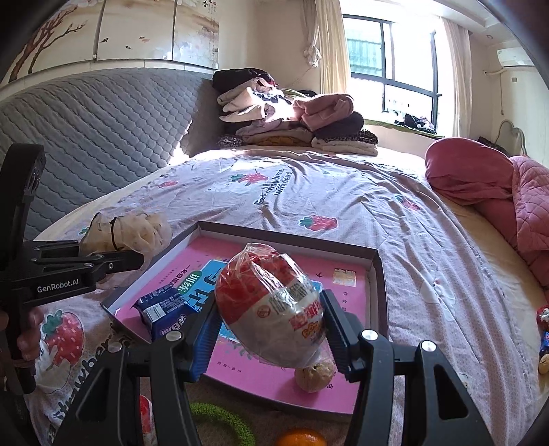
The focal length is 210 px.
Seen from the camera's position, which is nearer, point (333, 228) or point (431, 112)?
point (333, 228)

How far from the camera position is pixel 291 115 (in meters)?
1.156

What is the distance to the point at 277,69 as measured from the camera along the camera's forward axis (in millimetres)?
2057

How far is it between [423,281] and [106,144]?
1.028 m

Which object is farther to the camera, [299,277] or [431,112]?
[431,112]

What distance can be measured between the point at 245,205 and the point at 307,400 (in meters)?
0.400

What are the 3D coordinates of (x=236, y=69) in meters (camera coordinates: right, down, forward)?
(-0.249, -1.193, 1.096)

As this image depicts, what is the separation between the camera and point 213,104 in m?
1.149

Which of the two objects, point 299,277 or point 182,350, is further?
point 299,277

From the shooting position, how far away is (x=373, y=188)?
1.732 feet

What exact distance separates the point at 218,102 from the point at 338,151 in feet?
2.878

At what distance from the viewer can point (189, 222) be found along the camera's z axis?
40.4 centimetres

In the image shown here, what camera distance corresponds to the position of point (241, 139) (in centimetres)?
122.7

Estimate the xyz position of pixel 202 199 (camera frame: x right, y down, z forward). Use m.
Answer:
(-0.171, -0.100, 0.495)

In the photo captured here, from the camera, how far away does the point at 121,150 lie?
0.649 meters

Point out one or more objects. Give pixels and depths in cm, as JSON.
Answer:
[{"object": "wrapped egg", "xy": [271, 309], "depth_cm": 9.1}, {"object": "blue packet", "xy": [165, 314], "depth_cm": 18.8}]

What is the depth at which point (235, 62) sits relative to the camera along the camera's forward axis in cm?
157.5

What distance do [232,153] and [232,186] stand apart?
16.53 inches
